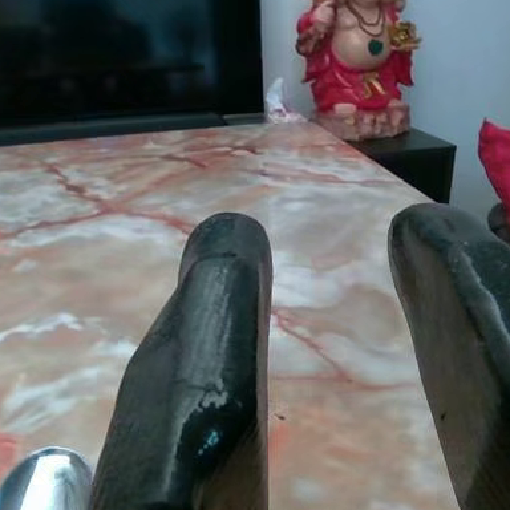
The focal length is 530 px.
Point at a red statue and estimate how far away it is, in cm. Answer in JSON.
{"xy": [353, 41], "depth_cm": 134.0}
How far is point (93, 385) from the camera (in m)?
0.28
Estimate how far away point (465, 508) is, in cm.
7.4
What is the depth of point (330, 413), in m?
0.25
